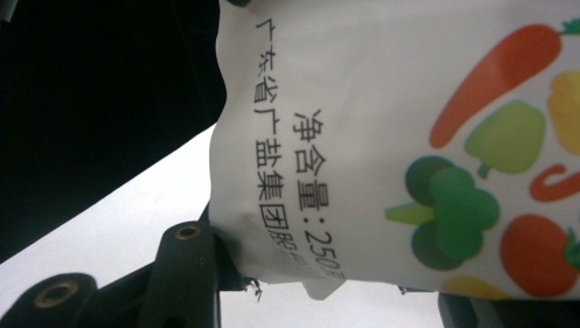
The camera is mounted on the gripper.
the spot at <41, 257> camera range (cm) = 30.5
lens-to-spot at <48, 271> distance (cm) = 28.5
camera range to the spot at <408, 309> (cm) = 19.0
more distant: the spot at <189, 174> or the spot at <41, 250> = spot at <189, 174>
